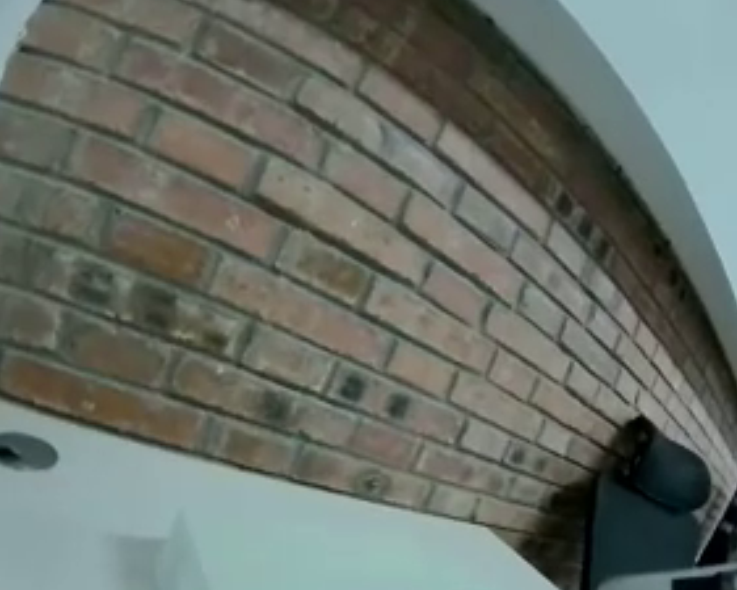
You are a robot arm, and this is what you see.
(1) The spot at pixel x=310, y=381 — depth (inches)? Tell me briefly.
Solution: The depth of the spot at pixel x=310, y=381 is 18.3 in.
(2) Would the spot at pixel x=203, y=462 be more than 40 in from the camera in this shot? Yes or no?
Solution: No
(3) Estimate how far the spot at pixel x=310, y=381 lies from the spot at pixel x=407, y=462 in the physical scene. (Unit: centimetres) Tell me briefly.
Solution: distance from the spot at pixel x=407, y=462 to the spot at pixel x=310, y=381 is roughly 20.2 cm
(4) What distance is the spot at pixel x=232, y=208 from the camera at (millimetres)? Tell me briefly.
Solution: Measured from the camera, the spot at pixel x=232, y=208 is 416 mm away.
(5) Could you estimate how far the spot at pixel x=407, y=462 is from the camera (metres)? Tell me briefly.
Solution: Looking through the camera, the spot at pixel x=407, y=462 is about 0.535 m away.
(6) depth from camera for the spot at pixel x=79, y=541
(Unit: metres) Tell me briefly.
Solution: The depth of the spot at pixel x=79, y=541 is 0.192 m.
